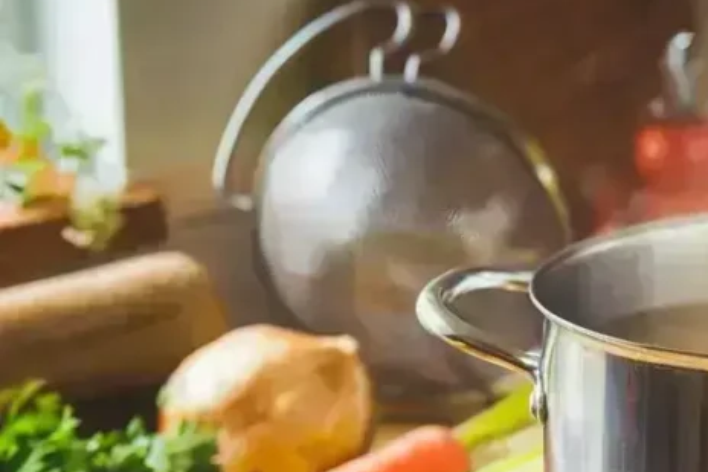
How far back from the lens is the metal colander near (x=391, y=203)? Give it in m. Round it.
1.5 m
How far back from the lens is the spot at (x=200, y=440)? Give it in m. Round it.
1.3 m
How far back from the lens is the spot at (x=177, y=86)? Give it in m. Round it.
1.5 m
